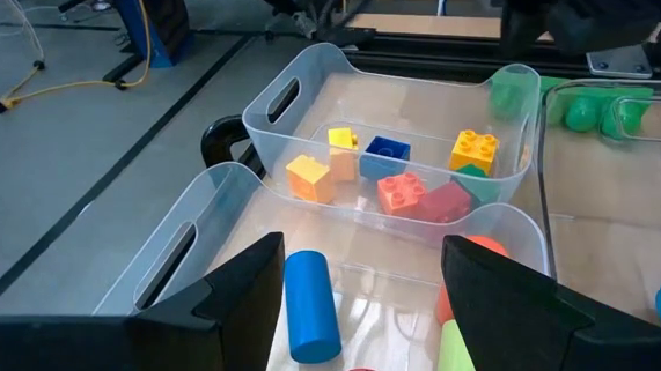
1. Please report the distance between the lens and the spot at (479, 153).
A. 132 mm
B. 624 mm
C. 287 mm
C. 287 mm
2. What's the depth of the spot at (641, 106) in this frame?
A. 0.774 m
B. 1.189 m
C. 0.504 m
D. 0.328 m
D. 0.328 m
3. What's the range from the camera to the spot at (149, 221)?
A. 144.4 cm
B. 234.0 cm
A. 144.4 cm
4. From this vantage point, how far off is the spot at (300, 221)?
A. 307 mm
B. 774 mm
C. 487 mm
A. 307 mm
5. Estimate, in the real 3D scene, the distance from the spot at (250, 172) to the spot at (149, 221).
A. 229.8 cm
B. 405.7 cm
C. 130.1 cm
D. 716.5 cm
C. 130.1 cm
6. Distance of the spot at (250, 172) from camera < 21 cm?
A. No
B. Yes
A. No
